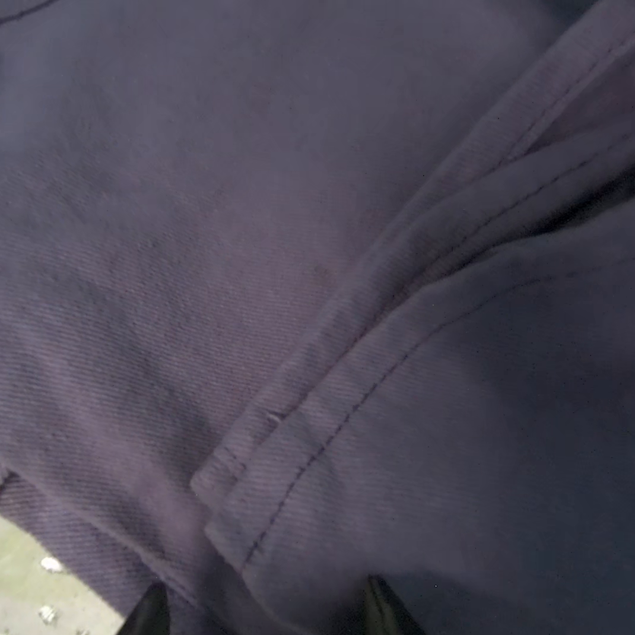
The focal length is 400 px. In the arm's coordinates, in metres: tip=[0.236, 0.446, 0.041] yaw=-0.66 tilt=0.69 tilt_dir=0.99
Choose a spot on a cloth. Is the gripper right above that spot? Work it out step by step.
Cloth: at (352, 288)
Where the gripper would land: (255, 598)
Error right in the picture ≈ 0.026 m
Error up in the picture ≈ 0.071 m
Picture right, in the arm's axes = (cos(yaw), sin(yaw)) = (cos(-0.66), sin(-0.66)) = (0.790, -0.613)
Picture up, in the arm's axes = (-sin(yaw), cos(yaw)) = (0.613, 0.790)
Move = error right × picture right + error up × picture up = 0.026 × (0.790, -0.613) + 0.071 × (0.613, 0.790) = (0.064, 0.040) m
Target = tip + move = (0.236, 0.446) + (0.064, 0.040) = (0.300, 0.486) m
Distance to move = √(0.064² + 0.040²) = 0.075 m
Lined up (within 0.02 m)? 0.075 ≥ 0.02, so no
